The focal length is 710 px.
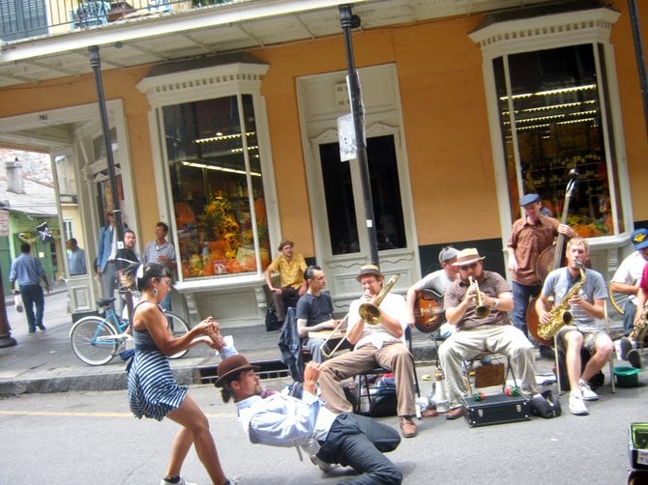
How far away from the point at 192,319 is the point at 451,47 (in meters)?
5.73

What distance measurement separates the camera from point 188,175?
36.2 ft

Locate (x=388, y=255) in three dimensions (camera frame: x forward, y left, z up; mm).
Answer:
(11031, -1000, -203)

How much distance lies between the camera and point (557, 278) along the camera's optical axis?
6.66 metres

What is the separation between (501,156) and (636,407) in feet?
16.4

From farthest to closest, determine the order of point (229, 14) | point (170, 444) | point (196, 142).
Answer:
point (196, 142) → point (229, 14) → point (170, 444)

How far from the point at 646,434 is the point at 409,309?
11.2 feet

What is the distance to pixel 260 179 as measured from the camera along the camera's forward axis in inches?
429

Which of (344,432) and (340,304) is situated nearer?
(344,432)

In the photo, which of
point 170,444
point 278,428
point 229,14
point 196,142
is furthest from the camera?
point 196,142

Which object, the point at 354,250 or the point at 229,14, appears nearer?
the point at 229,14

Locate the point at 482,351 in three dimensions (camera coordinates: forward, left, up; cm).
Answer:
(629, -140, -96)

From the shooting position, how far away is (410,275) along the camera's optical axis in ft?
36.0

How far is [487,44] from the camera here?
10164 millimetres

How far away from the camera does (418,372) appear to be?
8078 millimetres

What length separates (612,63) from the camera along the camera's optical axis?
32.9ft

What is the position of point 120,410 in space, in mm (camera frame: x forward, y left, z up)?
(7777, 2232, -1839)

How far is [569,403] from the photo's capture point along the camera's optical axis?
20.3 feet

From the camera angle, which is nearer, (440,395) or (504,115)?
(440,395)

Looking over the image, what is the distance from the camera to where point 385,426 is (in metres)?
4.98

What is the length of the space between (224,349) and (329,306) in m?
2.89

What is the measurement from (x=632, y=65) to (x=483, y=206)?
9.38 feet

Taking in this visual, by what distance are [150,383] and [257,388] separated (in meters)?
0.70
